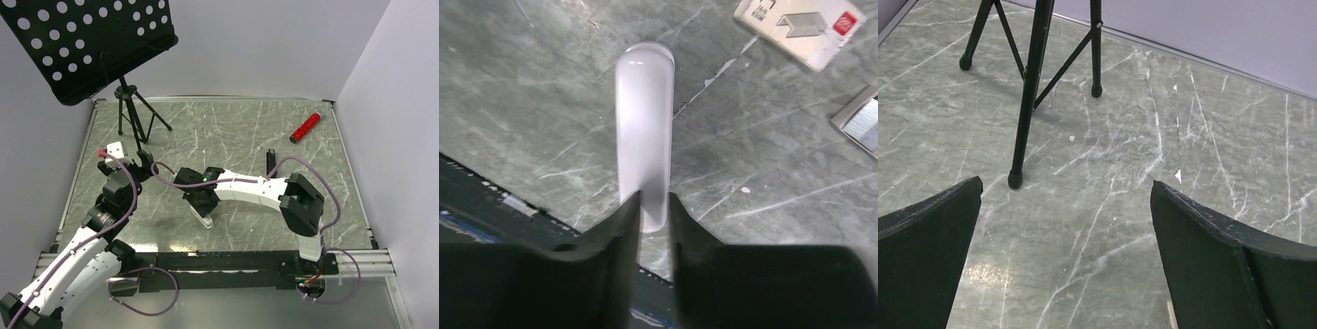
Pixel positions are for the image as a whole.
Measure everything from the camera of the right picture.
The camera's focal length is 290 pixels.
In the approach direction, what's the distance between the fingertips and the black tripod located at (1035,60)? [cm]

16.3 centimeters

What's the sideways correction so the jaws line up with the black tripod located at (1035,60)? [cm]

left 3.6 centimeters

